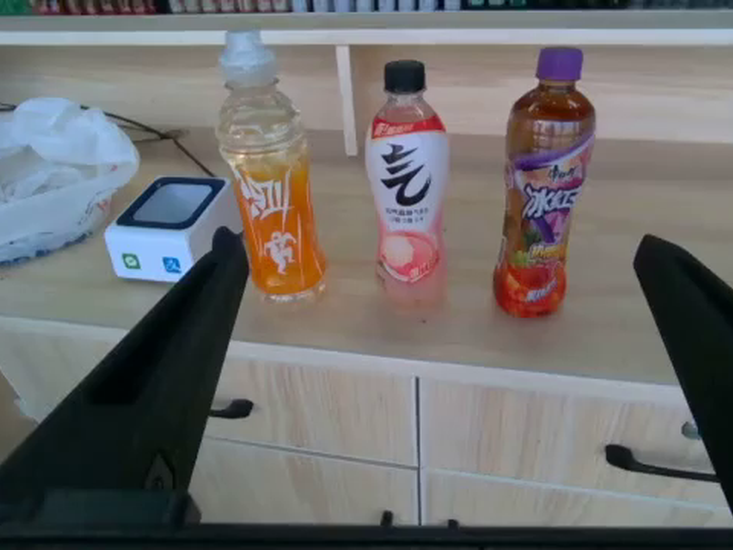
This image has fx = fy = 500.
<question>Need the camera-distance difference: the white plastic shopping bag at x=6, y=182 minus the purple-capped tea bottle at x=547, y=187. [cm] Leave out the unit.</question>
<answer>39</answer>
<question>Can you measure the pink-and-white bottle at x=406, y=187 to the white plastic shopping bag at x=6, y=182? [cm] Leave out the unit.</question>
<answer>63</answer>
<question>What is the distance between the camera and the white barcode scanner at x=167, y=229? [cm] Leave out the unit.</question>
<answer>48</answer>
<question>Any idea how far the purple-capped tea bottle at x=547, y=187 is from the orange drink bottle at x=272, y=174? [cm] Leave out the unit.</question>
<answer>20</answer>
